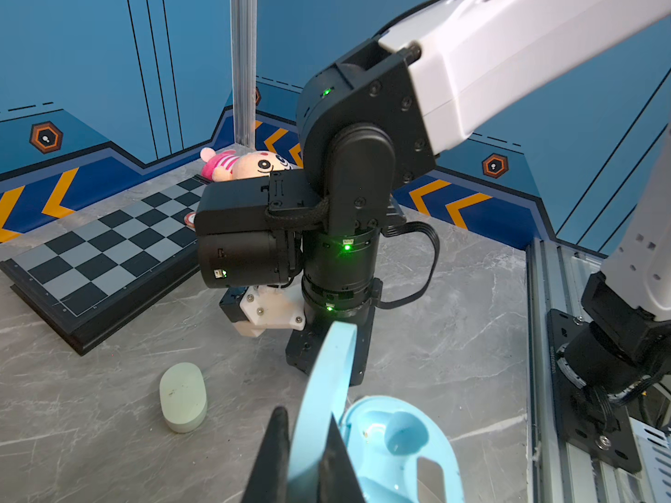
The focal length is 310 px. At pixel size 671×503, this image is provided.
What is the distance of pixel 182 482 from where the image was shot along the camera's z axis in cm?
25.3

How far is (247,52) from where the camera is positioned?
71.5 cm

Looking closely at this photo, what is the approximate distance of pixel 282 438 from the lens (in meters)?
0.077

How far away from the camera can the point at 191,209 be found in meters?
0.479

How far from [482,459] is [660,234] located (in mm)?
240

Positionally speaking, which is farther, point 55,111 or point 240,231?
point 55,111

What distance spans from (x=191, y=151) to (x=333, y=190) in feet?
2.217

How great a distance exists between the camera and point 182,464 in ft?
0.862

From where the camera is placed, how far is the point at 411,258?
1.799 ft

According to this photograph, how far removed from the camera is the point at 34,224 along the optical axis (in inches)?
17.98

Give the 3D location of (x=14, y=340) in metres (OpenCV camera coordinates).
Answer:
(-0.357, 0.092, 0.306)

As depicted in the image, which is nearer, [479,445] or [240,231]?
[240,231]

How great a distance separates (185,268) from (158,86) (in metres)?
0.395

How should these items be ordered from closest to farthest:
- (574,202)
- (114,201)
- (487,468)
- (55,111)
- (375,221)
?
(375,221)
(487,468)
(55,111)
(114,201)
(574,202)

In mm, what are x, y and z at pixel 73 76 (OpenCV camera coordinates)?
(-413, -259, 440)

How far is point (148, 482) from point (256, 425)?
0.320ft

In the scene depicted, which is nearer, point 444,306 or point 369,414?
point 369,414

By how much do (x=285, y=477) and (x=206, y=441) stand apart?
268 mm

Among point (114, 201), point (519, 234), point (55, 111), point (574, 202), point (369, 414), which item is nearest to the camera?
point (369, 414)

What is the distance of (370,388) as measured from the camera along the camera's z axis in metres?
0.354

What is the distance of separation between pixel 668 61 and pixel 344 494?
691mm

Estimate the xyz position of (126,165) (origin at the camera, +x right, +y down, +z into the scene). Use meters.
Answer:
(-0.416, -0.160, 0.570)

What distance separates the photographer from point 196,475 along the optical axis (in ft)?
0.851
